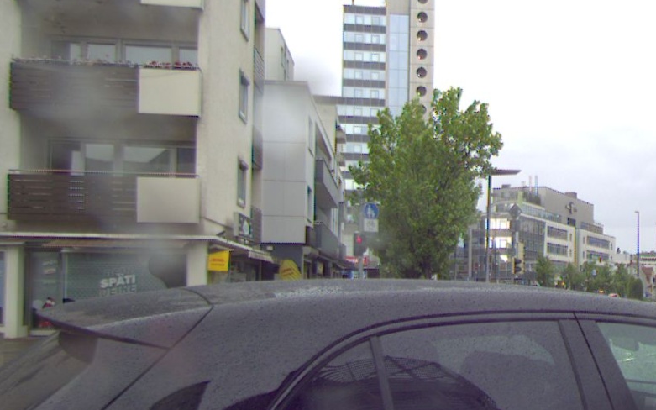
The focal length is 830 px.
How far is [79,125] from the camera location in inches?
995

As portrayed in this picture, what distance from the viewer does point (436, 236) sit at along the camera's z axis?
1291 inches

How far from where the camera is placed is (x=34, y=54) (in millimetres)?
25253

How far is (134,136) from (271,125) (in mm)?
8910

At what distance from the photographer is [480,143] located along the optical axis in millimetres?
30804

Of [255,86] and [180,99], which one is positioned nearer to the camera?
[180,99]

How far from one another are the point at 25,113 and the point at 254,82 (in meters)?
10.2

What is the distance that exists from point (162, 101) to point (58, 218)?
404 cm

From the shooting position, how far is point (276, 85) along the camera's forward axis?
3365cm

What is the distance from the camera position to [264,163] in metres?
33.4

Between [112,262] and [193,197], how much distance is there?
266cm

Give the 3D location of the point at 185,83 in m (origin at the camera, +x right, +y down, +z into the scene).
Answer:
(-3.57, -3.01, 23.29)

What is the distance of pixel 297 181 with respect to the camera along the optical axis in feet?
109

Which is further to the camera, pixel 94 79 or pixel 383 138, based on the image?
pixel 383 138

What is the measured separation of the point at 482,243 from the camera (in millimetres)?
32049

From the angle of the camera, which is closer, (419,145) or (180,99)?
(180,99)

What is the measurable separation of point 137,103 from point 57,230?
3849 millimetres

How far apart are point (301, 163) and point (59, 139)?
1013cm

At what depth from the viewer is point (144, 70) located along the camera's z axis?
23381 mm

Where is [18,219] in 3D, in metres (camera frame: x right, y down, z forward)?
(-7.85, 0.46, 23.72)

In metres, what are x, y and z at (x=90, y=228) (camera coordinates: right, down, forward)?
(-5.97, 0.66, 23.15)
